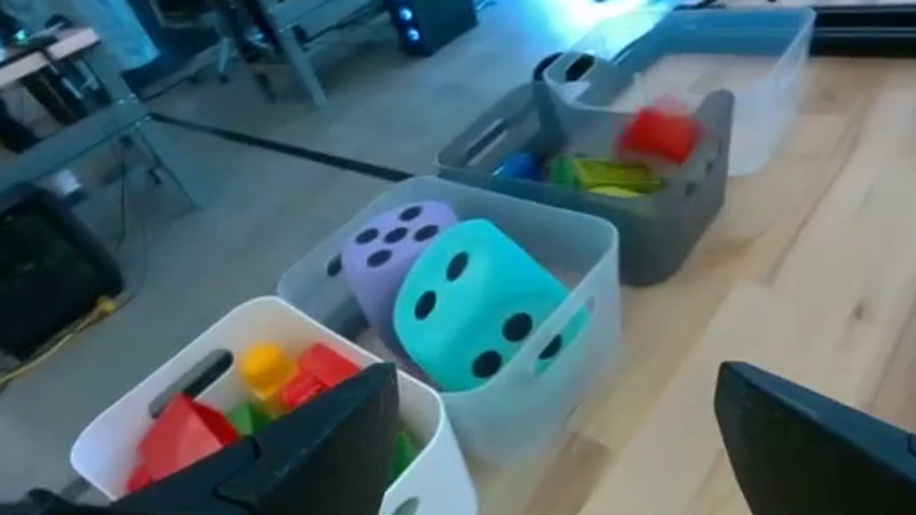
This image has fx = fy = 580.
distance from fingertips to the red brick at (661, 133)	34.6cm
